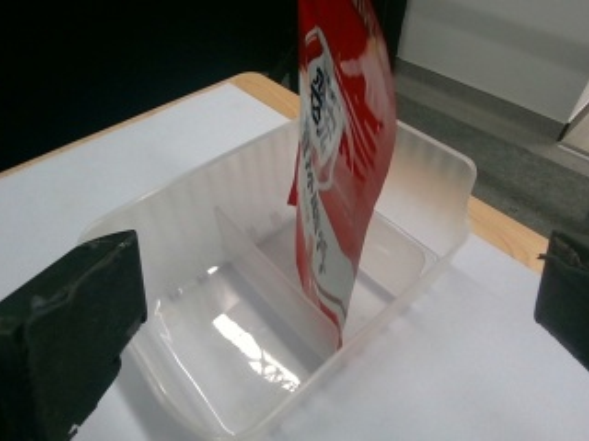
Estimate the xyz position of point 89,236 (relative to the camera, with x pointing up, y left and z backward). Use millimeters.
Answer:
(-9, 121, -237)

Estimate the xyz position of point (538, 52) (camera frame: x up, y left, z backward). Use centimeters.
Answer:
(57.4, -83.1, -133.1)

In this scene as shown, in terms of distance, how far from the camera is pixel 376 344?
10.85 inches

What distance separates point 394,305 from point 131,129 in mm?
369

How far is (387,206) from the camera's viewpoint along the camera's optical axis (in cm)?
34.8

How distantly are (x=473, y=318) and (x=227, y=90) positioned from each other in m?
0.400

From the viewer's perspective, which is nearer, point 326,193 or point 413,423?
point 326,193

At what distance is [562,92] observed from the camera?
1.344 metres

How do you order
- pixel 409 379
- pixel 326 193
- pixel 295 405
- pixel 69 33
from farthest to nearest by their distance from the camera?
pixel 69 33 → pixel 409 379 → pixel 295 405 → pixel 326 193

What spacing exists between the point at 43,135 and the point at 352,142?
3.990ft

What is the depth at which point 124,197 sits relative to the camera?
392 mm

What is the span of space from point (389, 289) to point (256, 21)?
4.249 feet

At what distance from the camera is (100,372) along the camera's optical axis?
0.073m

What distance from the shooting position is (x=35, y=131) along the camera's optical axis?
1.087m

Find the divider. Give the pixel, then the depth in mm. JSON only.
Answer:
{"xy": [271, 267], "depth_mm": 251}

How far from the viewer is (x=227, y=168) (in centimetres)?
28.2

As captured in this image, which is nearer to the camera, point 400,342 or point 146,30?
point 400,342

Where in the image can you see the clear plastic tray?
(416, 188)

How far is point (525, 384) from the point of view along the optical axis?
0.832 ft
